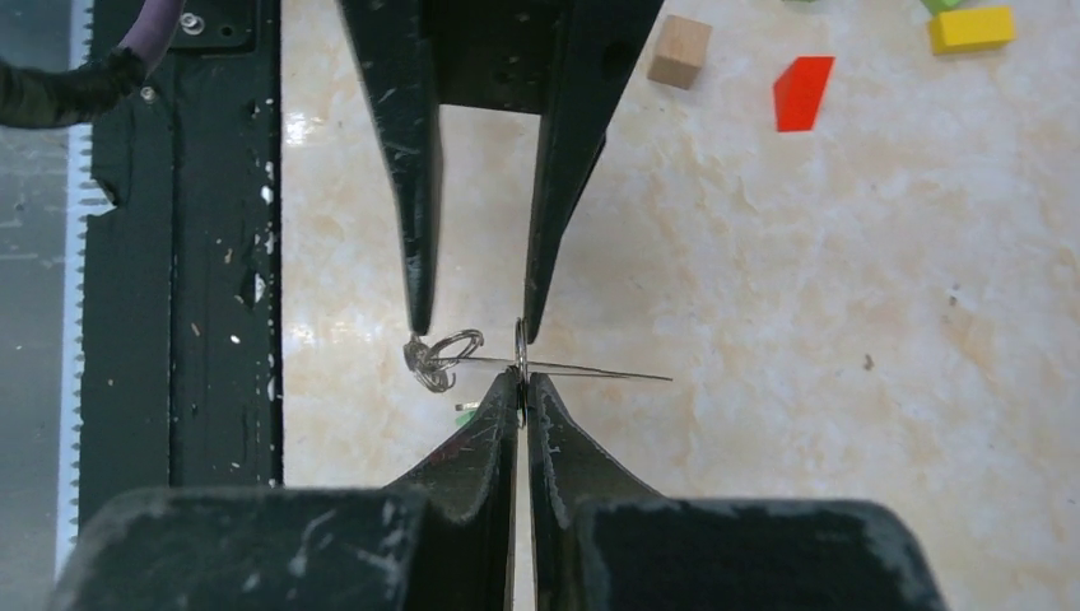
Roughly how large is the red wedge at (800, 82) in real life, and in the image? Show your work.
Physical span ≈ 4.9 cm
Edges: (785, 132), (809, 56)
Span in the image = √((809 - 785)² + (132 - 56)²) = 80 px
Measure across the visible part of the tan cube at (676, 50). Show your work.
Physical span ≈ 3.1 cm
Edges: (656, 45), (704, 59)
Span in the image = √((704 - 656)² + (59 - 45)²) = 50 px
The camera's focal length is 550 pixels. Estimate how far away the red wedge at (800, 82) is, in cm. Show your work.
Depth = focal length · physical span / span in the image = 550 · 4.9 / 80 = 33.7 cm
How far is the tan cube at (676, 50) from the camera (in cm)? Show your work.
Depth = focal length · physical span / span in the image = 550 · 3.1 / 50 = 34.1 cm
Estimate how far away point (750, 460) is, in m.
0.354
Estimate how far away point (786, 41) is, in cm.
38.2
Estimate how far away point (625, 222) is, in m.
0.366
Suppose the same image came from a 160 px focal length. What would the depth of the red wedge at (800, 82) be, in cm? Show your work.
Depth = focal length · physical span / span in the image = 160 · 4.9 / 80 = 9.8 cm
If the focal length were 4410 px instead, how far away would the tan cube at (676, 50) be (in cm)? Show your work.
Depth = focal length · physical span / span in the image = 4410 · 3.1 / 50 = 273.4 cm
